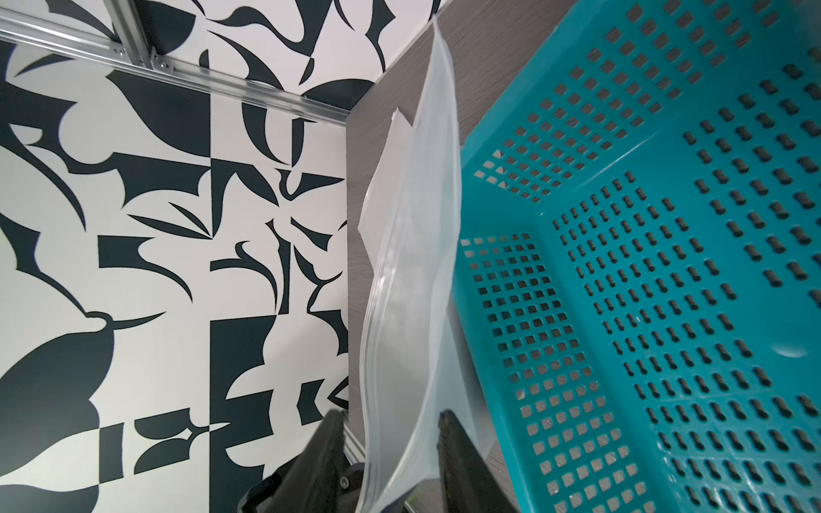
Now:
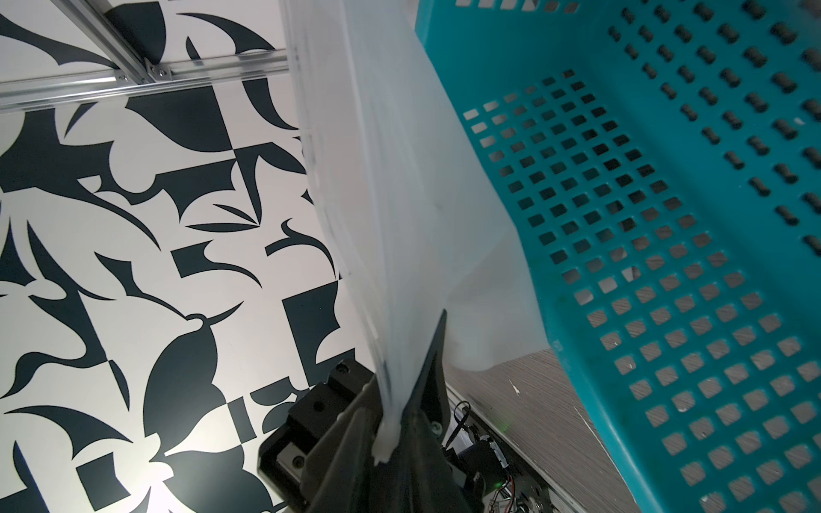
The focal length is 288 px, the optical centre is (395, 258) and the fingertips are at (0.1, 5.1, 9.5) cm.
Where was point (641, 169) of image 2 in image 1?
[560, 315]
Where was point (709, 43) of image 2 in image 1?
[603, 257]
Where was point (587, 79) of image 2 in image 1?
[537, 245]
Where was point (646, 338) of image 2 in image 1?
[551, 432]
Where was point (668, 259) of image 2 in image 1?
[568, 380]
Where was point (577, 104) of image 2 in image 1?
[529, 259]
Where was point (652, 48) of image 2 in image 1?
[575, 244]
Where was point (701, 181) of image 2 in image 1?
[590, 334]
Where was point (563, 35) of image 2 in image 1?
[528, 212]
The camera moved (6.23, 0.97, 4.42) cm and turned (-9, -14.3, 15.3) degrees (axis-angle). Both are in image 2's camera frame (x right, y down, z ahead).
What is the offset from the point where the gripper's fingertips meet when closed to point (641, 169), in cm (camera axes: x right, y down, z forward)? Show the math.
Match in image 1: (560, 315)
Lens distortion: small, but non-square pixels can throw off triangulation
Depth: about 16.2 cm
Right of the camera: about 13.9 cm
Down from the camera: about -4.7 cm
From the fingertips = (right, down, depth) - fingertips = (13.9, -4.7, 16.2) - (0.1, 5.1, 9.5) = (13.8, -9.8, 6.7) cm
Would closing now pinch that exact spot? no
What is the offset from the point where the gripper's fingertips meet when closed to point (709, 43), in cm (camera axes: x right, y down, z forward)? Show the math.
Match in image 1: (603, 257)
Lens distortion: small, but non-square pixels can throw off triangulation
Depth: about 13.7 cm
Right of the camera: about 15.0 cm
Down from the camera: about -9.5 cm
From the fingertips = (right, down, depth) - fingertips = (15.0, -9.5, 13.7) - (0.1, 5.1, 9.5) = (14.9, -14.6, 4.2) cm
Would closing now pinch that exact spot? no
